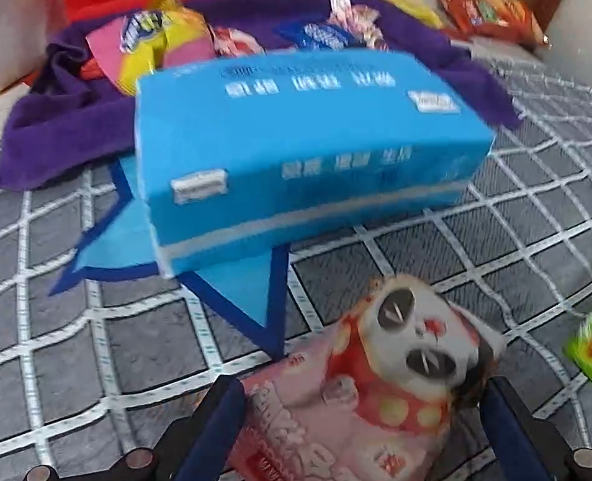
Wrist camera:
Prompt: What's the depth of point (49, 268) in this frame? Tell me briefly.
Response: About 158 mm from the camera.

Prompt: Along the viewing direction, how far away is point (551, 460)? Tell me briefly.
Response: I'd estimate 58 mm.

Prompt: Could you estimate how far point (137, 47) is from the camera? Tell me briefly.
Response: The depth is 189 mm.

